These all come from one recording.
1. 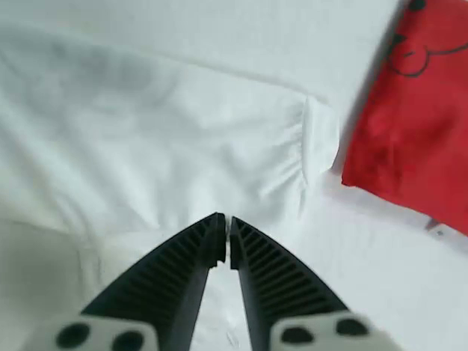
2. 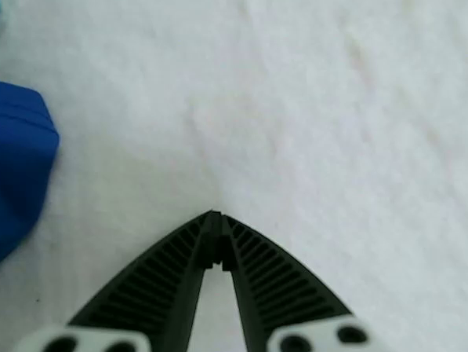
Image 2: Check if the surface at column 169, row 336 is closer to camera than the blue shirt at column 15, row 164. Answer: yes
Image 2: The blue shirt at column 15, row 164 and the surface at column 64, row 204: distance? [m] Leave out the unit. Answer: 0.024
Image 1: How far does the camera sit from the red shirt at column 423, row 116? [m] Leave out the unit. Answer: 0.214
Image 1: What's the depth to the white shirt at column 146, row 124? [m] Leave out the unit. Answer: 0.239
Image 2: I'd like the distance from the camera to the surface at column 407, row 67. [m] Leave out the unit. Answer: 0.113
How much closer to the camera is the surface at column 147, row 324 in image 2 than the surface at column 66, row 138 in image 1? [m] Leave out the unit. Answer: 0.160
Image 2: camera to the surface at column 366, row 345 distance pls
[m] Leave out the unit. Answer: 0.076
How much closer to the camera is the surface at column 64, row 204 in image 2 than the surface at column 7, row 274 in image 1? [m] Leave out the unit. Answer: 0.135
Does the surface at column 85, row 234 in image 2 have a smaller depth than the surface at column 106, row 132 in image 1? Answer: yes
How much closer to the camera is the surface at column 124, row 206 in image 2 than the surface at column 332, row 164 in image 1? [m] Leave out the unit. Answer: 0.117
